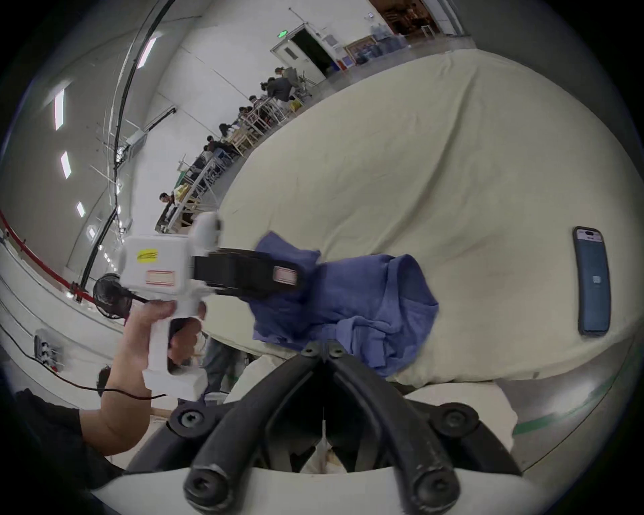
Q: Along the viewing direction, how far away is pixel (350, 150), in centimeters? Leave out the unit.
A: 50.2
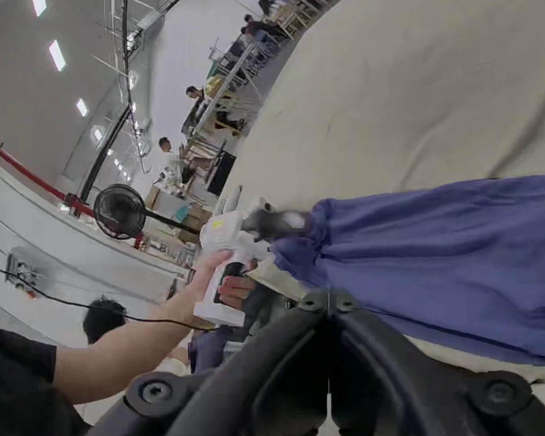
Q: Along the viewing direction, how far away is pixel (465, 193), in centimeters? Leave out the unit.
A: 19.8
